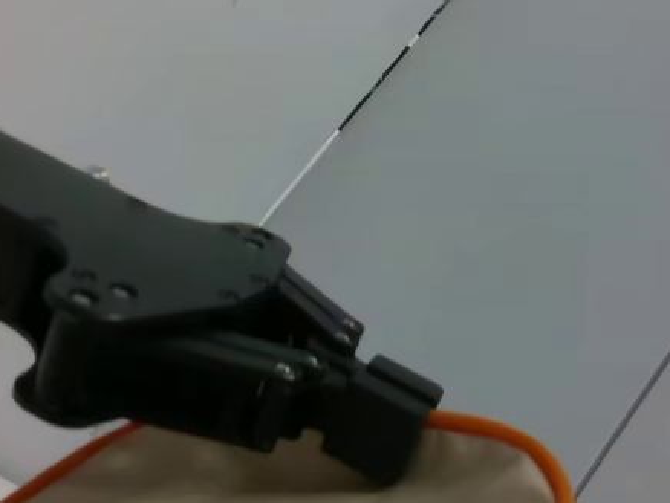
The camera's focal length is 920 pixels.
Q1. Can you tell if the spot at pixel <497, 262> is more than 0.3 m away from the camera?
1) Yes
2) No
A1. 1

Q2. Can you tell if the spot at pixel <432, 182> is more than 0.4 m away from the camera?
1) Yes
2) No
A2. 1

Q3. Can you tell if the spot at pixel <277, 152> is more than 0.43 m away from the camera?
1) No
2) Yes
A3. 2

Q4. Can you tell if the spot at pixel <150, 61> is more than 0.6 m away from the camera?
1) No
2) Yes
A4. 2

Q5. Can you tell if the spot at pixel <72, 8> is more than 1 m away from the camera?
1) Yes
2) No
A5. 2

